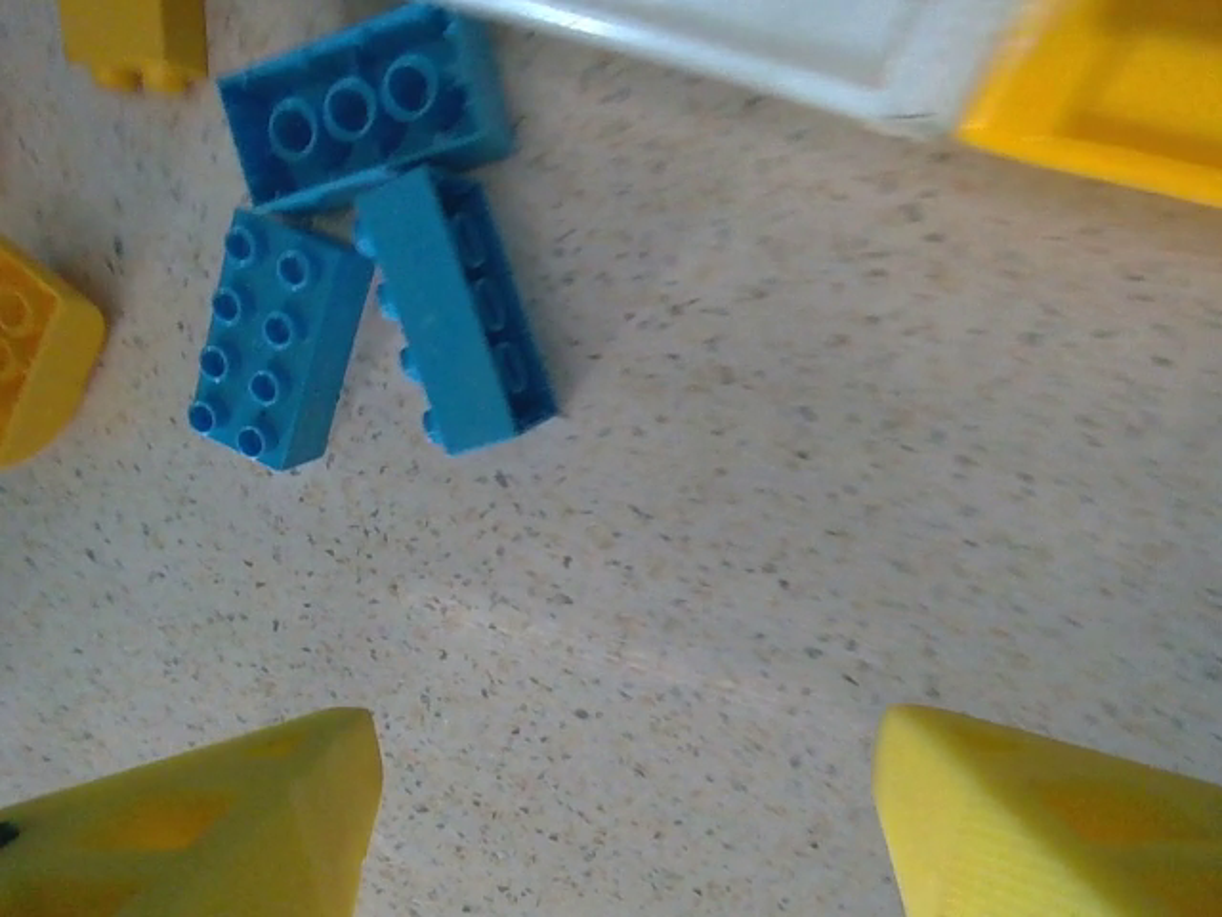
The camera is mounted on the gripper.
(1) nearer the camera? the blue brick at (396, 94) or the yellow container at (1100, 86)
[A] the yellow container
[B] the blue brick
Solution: A
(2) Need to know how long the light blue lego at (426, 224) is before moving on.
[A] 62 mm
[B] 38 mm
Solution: A
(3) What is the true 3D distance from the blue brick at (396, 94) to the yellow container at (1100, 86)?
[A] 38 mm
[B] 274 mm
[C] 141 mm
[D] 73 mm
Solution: C
